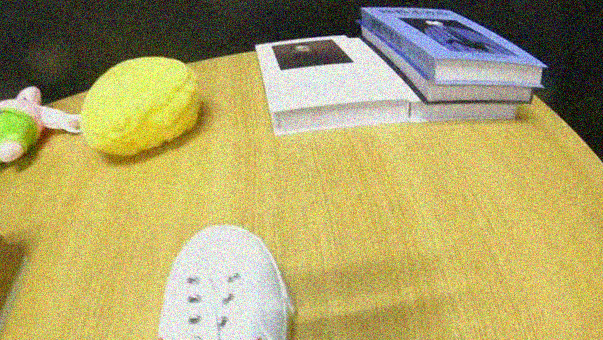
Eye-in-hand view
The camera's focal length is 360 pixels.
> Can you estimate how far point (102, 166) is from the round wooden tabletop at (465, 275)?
That's roughly 44.4 cm.
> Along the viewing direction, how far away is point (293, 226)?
Roughly 31.3 cm.
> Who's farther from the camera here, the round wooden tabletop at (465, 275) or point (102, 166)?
Point (102, 166) is the farther one.
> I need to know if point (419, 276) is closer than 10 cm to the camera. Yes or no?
No.
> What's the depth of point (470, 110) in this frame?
Close to 42.0 cm.
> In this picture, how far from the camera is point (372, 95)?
Looks like 42.3 cm.
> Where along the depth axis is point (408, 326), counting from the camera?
I'd estimate 22.7 cm.
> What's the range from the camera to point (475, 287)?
Close to 24.7 cm.
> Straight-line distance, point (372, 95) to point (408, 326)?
Straight line: 29.4 cm.
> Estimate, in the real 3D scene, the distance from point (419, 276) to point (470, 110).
Just about 26.9 cm.
